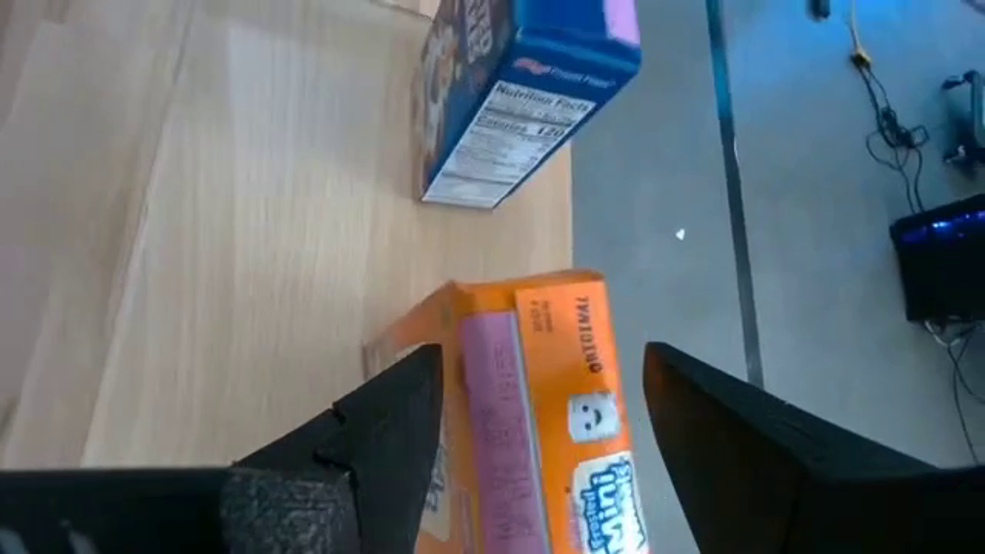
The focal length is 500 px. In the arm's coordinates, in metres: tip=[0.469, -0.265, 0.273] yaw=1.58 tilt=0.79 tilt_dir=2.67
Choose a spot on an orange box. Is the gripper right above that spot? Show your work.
Orange box: at (524, 416)
Going straight down, the gripper lands at: (550, 363)
Gap right in the picture ≈ -0.006 m
Gap up in the picture ≈ -0.011 m
Picture right, in the arm's axes = (cos(yaw), sin(yaw)) = (cos(1.58), sin(1.58)) = (-0.009, 1.000)
Picture up, in the arm's axes = (-sin(yaw), cos(yaw)) = (-1.000, -0.009)
Move = gap right × picture right + gap up × picture up = -0.006 × (-0.009, 1.000) + (-0.011) × (-1.000, -0.009) = (0.011, -0.006) m
Goal = tip + move = (0.469, -0.265) + (0.011, -0.006) = (0.480, -0.271) m
Length of the move = √(0.011² + (-0.006)²) = 0.013 m
Lined up (within 0.02 m)? 0.013 < 0.02, so yes
